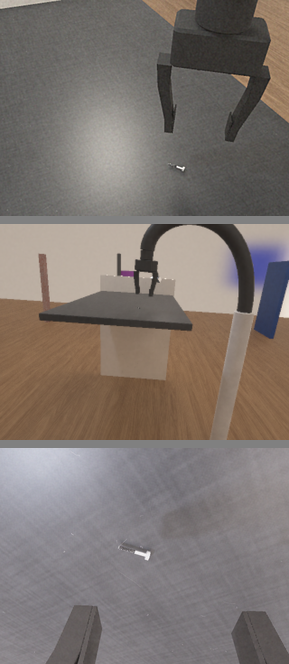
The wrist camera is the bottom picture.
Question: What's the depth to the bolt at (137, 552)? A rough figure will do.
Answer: 0.17 m

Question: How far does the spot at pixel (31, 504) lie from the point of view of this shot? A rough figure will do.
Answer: 0.15 m

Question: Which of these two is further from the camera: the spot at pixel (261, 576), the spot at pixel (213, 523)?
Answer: the spot at pixel (261, 576)

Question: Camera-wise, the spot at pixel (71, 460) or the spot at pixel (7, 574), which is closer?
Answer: the spot at pixel (71, 460)

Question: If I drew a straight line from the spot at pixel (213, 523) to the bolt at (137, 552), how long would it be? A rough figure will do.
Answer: 0.06 m

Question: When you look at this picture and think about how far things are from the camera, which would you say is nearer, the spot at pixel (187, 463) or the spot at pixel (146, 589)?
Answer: the spot at pixel (187, 463)

